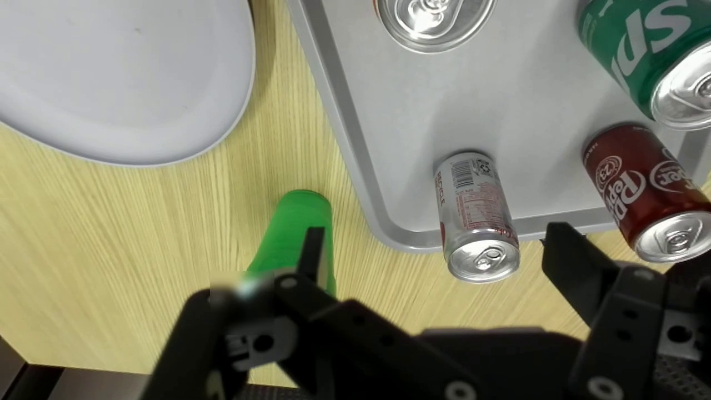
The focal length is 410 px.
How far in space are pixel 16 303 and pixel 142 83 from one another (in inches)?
18.91

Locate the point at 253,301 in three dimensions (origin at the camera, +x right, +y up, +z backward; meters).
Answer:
(-0.028, -0.028, -0.108)

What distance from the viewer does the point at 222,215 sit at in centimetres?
43.9

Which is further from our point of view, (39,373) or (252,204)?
(39,373)

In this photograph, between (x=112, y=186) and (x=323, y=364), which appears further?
(x=112, y=186)

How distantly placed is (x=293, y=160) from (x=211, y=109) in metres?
0.085

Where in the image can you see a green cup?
(300, 228)

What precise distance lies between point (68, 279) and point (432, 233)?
48.1 centimetres

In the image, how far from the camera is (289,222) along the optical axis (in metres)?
0.370

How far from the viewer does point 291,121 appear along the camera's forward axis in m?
0.353

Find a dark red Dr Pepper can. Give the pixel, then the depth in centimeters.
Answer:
(639, 183), 29.3 centimeters

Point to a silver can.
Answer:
(480, 205)

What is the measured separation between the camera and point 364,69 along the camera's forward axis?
0.314 metres

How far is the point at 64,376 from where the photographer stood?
149.7cm

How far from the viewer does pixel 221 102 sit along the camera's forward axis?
1.095 feet

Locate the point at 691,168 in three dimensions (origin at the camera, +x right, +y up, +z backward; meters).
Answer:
(0.290, 0.023, -0.355)

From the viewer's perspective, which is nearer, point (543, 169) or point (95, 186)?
point (543, 169)

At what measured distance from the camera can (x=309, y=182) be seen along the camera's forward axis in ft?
1.316

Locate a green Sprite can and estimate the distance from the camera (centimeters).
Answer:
(645, 50), 21.2 centimeters

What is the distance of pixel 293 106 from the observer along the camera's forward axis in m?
0.343

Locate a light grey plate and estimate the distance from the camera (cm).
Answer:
(121, 72), 32.3 cm

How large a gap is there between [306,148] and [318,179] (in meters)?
0.038

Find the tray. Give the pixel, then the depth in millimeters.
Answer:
(377,111), 339 millimeters
